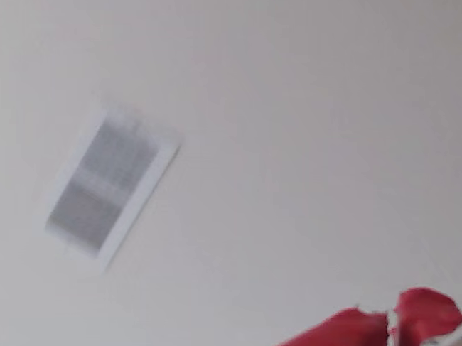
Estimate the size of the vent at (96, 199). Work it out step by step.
Actual size ≈ 17.1 cm
Endpoints: (70, 243), (143, 121)
Size in the image = √((143 − 70)² + (243 − 121)²) = 142 px
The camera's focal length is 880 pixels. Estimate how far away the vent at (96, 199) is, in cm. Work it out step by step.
Depth = focal length × actual size / size in the image = 880 × 17.1 / 142 = 106.0 cm
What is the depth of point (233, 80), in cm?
101.8
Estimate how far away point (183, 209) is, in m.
1.012
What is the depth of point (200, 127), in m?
1.014
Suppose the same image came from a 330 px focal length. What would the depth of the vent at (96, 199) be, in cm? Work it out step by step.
Depth = focal length × actual size / size in the image = 330 × 17.1 / 142 = 39.7 cm
